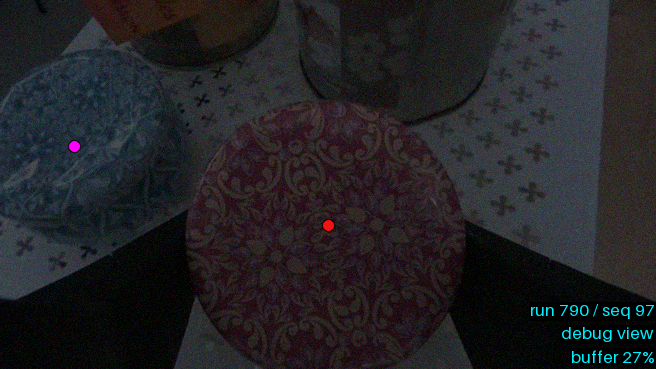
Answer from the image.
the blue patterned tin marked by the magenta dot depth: 10.9 centimetres
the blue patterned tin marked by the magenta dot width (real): 5.8 centimetres
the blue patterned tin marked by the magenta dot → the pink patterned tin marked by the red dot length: 7.6 centimetres
